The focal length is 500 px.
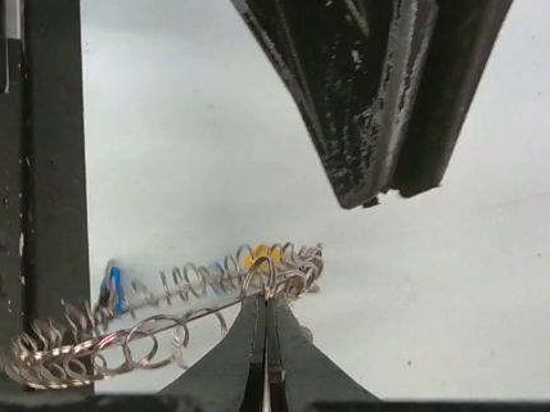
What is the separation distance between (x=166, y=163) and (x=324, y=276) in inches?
6.00

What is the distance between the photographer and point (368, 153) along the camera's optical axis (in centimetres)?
11.0

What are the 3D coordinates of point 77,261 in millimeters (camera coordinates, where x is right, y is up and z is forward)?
(-138, -39, 348)

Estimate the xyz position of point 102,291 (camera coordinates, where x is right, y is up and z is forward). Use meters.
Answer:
(-0.121, -0.060, 0.346)

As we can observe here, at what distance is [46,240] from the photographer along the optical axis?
345mm

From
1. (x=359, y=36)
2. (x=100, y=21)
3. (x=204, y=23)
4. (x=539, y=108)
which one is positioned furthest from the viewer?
(x=539, y=108)

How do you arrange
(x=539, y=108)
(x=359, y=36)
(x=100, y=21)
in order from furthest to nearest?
1. (x=539, y=108)
2. (x=100, y=21)
3. (x=359, y=36)

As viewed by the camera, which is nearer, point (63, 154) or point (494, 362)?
point (63, 154)

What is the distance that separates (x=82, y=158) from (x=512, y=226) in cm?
38.9

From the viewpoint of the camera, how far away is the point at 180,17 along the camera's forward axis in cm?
42.2

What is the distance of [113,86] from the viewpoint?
0.388 m

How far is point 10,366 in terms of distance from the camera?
1.024 feet

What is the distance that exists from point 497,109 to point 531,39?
4.21 inches

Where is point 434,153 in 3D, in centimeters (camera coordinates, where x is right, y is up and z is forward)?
(3.6, 1.2, 11.6)

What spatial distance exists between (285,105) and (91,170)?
16.8 cm

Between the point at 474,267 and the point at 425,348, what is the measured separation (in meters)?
0.093

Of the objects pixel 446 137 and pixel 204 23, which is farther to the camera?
pixel 204 23

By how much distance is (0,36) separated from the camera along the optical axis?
0.362 meters

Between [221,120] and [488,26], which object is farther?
[221,120]

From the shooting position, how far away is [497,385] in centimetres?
43.2

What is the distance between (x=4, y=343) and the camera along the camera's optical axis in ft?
1.031

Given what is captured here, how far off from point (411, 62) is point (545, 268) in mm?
454

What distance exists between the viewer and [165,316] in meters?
0.352
